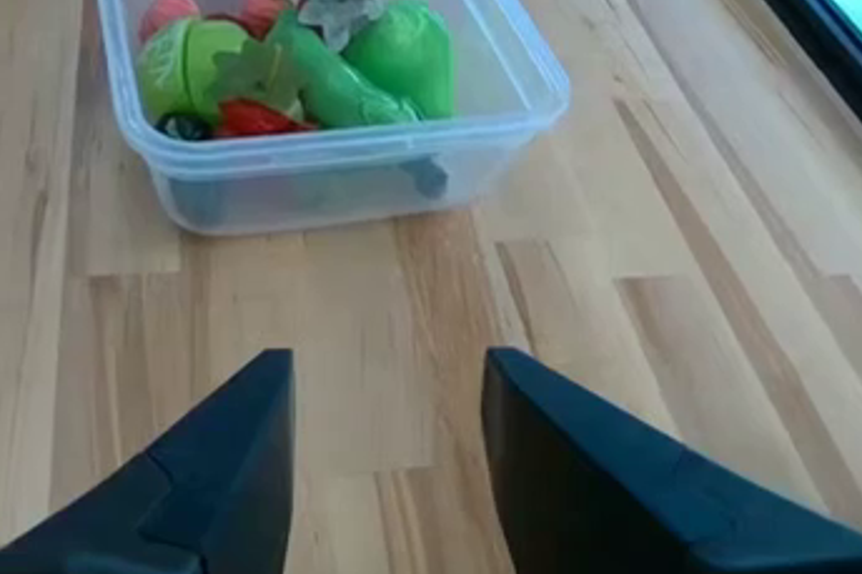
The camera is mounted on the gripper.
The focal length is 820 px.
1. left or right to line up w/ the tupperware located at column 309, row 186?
Left.
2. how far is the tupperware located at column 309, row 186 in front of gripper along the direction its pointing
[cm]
20.4 cm.
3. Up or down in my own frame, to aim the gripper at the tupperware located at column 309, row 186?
Down.
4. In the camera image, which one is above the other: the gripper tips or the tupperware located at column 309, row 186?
The tupperware located at column 309, row 186.
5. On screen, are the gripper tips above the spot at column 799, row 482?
Yes.
